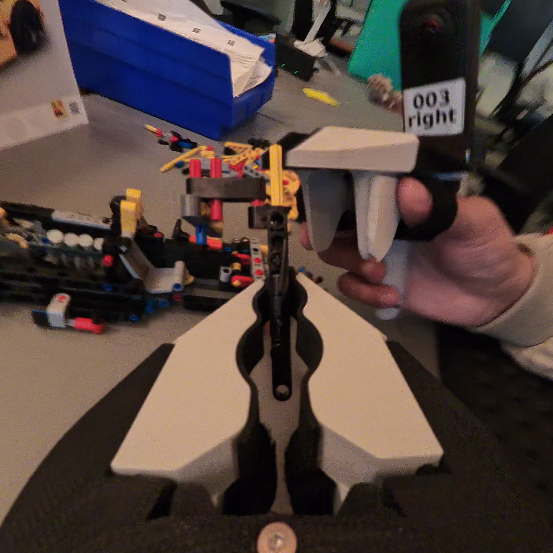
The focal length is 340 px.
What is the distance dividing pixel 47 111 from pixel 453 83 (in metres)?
0.380

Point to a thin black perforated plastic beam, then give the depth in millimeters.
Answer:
(278, 299), 120 millimeters

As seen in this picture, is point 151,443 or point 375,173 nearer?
point 151,443

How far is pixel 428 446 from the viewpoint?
6.4 cm

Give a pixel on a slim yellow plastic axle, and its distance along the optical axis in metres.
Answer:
[276, 173], 0.135 metres

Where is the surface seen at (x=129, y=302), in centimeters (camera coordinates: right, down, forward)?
(-9.4, 1.9, 21.7)

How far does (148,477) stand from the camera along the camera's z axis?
2.34 inches

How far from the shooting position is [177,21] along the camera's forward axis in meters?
0.572

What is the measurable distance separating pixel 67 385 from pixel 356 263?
0.598 feet

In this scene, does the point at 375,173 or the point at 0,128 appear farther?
the point at 0,128

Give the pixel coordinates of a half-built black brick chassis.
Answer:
[56, 263]

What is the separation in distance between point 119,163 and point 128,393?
1.151 ft

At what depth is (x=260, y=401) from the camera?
20.2cm

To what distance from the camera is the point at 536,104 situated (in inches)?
154.59

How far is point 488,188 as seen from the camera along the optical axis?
1008mm

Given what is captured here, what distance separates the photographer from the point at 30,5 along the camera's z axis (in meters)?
0.337

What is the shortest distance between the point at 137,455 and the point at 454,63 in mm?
258

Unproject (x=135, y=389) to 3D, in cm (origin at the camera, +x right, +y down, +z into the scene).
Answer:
(-3.4, 2.8, 7.9)

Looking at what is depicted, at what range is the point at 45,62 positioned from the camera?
363mm
